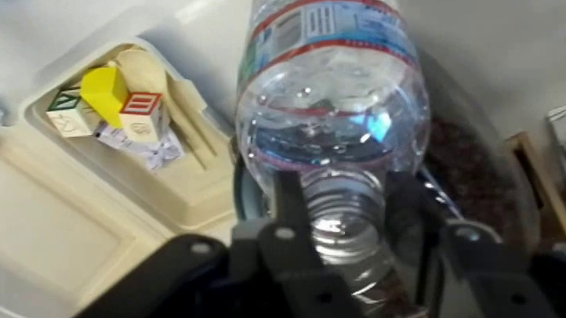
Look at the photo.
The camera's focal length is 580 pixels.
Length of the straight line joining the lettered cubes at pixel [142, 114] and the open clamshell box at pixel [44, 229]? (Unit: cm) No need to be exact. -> about 20 cm
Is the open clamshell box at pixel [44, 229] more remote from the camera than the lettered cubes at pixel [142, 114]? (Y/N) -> Y
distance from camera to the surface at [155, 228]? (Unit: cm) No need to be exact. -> about 57 cm
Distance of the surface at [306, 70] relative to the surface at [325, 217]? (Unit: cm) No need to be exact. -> about 5 cm
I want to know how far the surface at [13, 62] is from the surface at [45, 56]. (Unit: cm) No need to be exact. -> about 3 cm
